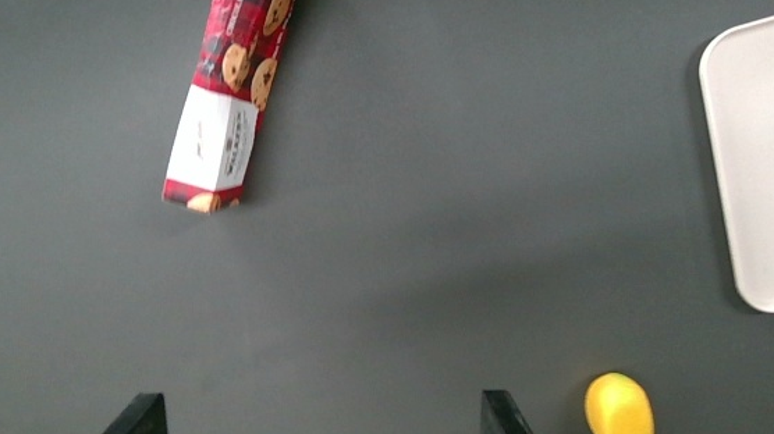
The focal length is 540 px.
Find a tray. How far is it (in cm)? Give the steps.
Pixel: (755, 157)
Opposite edges: (748, 22), (748, 305)
Size in pixels = 305 − 22 = 283 px
True size ≈ 25.7 cm
Depth = focal length × true size / size in pixels = 540 × 25.7 / 283 = 49.0 cm
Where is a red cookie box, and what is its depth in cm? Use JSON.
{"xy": [240, 49], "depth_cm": 40.3}
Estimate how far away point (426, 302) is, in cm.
51.1
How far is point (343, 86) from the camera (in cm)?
48.5
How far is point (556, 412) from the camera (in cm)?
52.4
